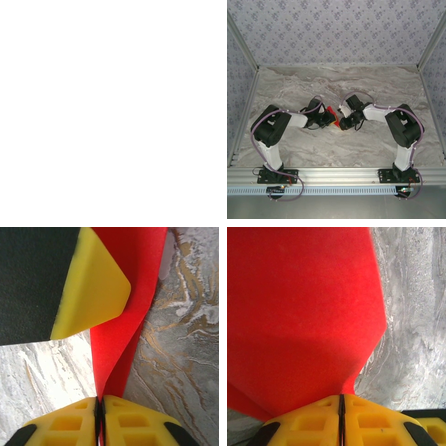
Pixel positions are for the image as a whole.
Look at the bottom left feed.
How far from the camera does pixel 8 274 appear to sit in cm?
4.6

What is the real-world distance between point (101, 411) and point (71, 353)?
3.9 cm

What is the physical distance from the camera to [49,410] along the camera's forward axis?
0.121 m

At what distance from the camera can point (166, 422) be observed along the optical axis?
6.4 cm

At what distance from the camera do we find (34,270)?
0.155 ft

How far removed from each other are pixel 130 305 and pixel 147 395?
4.5 cm

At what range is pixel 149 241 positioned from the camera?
0.079 m

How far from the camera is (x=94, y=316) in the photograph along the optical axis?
66 millimetres

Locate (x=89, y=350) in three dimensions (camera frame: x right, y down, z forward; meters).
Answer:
(-0.011, 0.008, 0.102)

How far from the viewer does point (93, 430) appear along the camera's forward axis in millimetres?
60

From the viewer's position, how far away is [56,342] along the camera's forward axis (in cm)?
11.2

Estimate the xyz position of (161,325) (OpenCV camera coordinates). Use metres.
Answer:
(0.024, -0.005, 0.084)

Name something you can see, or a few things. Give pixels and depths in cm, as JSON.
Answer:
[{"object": "paper", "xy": [127, 318], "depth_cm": 8.6}]

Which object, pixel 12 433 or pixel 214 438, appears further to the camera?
pixel 12 433

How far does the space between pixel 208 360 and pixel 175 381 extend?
1.7cm

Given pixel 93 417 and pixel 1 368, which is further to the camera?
pixel 1 368

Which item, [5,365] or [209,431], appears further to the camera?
[5,365]

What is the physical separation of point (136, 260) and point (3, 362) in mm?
126
